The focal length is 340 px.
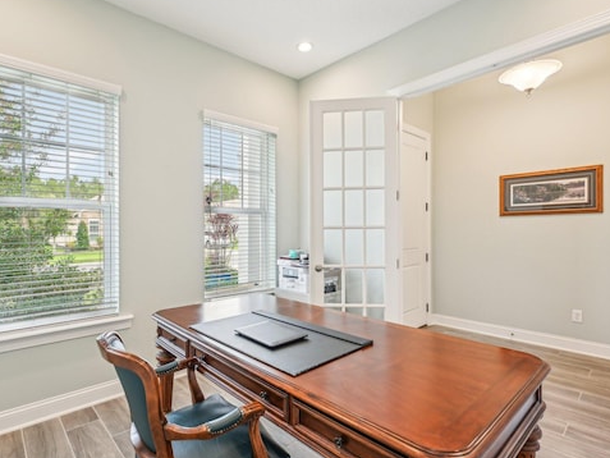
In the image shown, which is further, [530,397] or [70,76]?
[70,76]

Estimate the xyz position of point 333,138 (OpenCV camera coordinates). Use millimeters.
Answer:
(242, -824, 3181)

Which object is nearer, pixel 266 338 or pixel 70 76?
pixel 266 338

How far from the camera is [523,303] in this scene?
12.9ft

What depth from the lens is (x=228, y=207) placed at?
11.0 feet

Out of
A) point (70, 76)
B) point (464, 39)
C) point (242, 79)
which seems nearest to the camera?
point (70, 76)

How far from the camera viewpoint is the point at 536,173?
3.88 metres

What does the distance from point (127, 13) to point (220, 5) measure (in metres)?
0.75

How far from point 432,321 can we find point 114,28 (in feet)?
15.1

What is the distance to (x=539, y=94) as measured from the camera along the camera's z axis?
153 inches

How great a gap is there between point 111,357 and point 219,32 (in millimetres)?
2911

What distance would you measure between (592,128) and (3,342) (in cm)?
522

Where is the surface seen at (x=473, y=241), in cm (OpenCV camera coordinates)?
(201, 15, 431)

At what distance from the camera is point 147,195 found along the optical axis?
2723 mm

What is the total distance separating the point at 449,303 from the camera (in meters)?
4.47

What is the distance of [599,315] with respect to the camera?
352cm

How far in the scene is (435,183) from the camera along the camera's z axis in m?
4.59

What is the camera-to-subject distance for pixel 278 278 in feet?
12.4

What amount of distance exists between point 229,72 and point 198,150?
0.89 m

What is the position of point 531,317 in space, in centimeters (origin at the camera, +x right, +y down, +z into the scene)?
(242, 96, 390)

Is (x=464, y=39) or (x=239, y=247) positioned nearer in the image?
(x=464, y=39)

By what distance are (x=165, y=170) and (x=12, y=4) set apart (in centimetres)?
140

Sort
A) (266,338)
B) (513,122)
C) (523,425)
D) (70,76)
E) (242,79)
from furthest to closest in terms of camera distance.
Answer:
(513,122) → (242,79) → (70,76) → (266,338) → (523,425)
